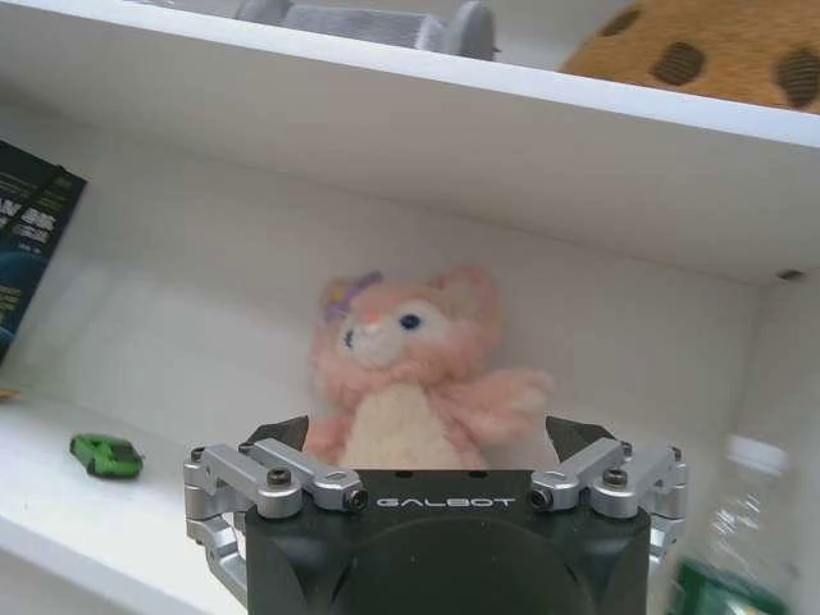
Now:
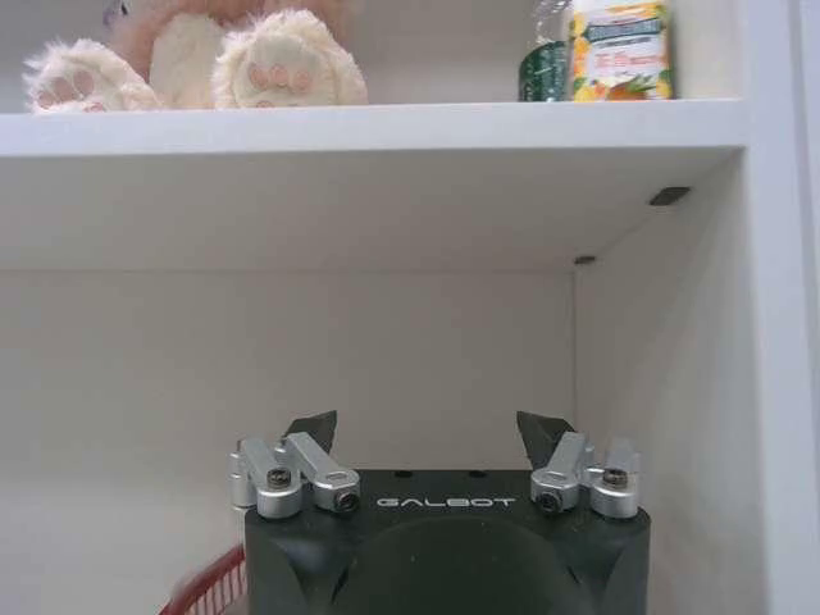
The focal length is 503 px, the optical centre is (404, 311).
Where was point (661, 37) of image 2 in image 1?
out of view
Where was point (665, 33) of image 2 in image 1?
out of view
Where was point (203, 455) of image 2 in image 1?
out of view
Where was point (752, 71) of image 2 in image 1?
out of view
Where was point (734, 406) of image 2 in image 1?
out of view
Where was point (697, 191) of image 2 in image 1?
out of view
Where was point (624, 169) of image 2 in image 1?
out of view
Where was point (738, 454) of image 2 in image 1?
out of view
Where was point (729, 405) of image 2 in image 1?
out of view
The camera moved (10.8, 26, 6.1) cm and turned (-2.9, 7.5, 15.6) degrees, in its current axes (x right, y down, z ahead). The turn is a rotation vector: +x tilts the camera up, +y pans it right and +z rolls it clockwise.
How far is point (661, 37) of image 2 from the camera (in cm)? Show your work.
In image 1: out of view, so can't triangulate
Estimated depth ≈ 23.0 cm
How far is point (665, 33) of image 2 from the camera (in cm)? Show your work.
In image 1: out of view, so can't triangulate
Estimated depth ≈ 23.2 cm
